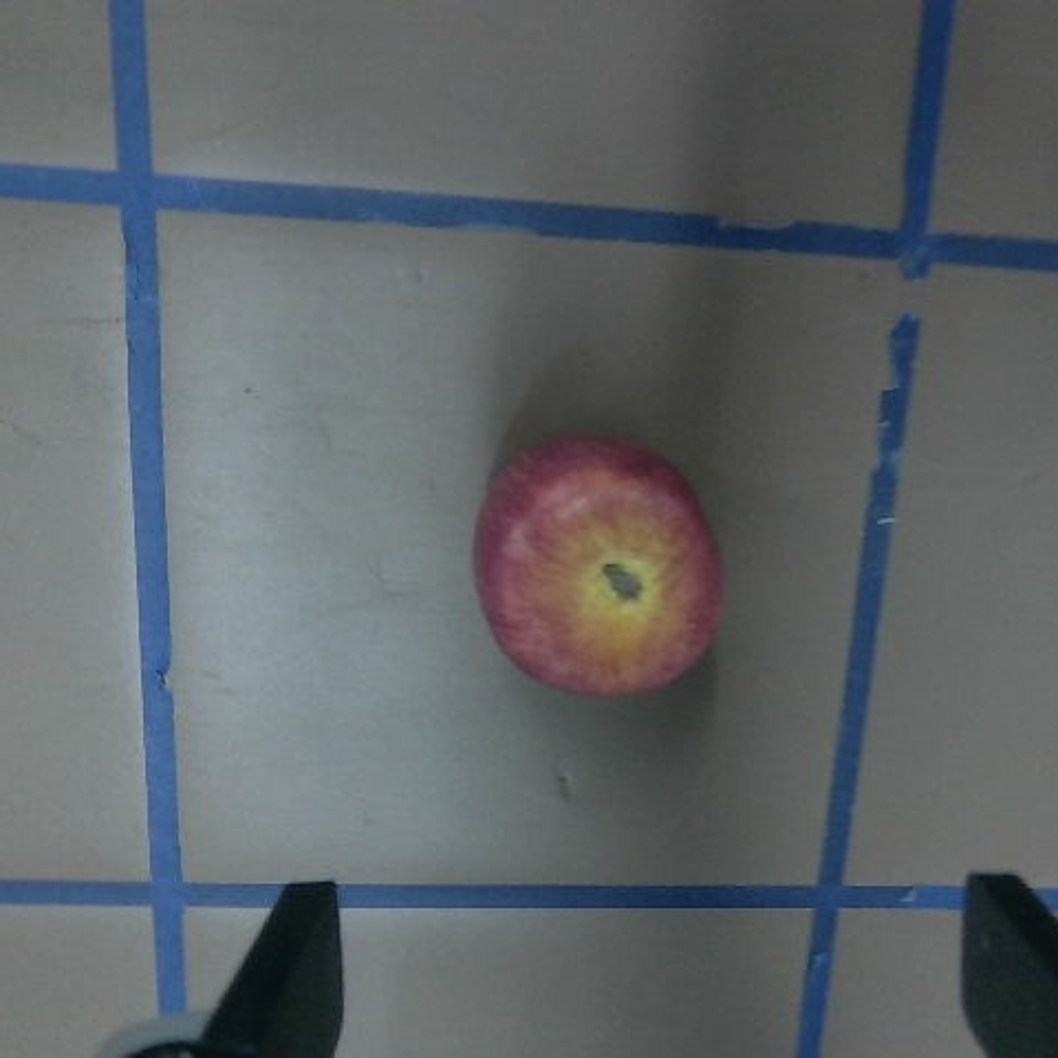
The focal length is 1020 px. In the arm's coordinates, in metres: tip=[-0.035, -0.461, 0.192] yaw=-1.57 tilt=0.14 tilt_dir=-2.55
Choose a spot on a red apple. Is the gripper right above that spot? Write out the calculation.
Red apple: at (596, 560)
Where the gripper would land: (576, 637)
Offset right in the image ≈ 0.006 m
Offset up in the image ≈ 0.021 m
Image right, in the arm's axes = (cos(yaw), sin(yaw)) = (cos(-1.57), sin(-1.57)) = (0.001, -1.000)
Image up, in the arm's axes = (-sin(yaw), cos(yaw)) = (1.000, 0.001)
Move = offset right × image right + offset up × image up = 0.006 × (0.001, -1.000) + 0.021 × (1.000, 0.001) = (0.021, -0.006) m
New position = tip + move = (-0.035, -0.461) + (0.021, -0.006) = (-0.014, -0.467) m
Distance to move = √(0.021² + (-0.006)²) = 0.022 m
Lined up (within 0.02 m)? 0.022 ≥ 0.02, so no
